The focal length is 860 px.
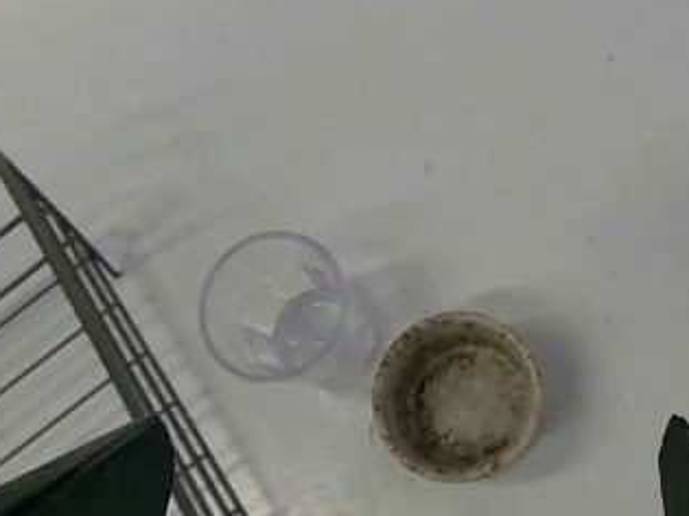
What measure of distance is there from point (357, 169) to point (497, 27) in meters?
0.102

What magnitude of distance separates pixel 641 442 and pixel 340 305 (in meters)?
0.157

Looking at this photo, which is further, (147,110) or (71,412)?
(147,110)

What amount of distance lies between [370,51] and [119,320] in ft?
0.626

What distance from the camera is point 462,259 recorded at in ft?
1.354

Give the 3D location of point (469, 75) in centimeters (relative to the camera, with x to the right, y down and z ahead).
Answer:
(6.4, -9.2, 44.1)

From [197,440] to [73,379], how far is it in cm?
7.9

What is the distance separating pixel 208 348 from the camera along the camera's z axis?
0.416 m

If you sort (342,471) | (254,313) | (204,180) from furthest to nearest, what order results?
(204,180) → (254,313) → (342,471)

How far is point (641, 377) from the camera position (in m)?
0.371

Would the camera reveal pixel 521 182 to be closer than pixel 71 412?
Yes

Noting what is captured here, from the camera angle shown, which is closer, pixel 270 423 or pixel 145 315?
pixel 270 423

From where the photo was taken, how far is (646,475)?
35.7 cm

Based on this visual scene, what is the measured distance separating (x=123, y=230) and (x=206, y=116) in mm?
75

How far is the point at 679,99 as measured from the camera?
0.404 meters

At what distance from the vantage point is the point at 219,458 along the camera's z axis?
418mm

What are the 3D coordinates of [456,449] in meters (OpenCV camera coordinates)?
(0.050, 0.086, 0.378)

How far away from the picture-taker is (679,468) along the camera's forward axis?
132 millimetres

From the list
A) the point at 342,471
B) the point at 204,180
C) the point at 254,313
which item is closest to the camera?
the point at 342,471

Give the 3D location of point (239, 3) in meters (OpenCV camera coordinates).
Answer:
(-0.056, -0.139, 0.496)

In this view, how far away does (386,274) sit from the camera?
0.422 m

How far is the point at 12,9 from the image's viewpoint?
541 millimetres

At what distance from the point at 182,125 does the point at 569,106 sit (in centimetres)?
20.6
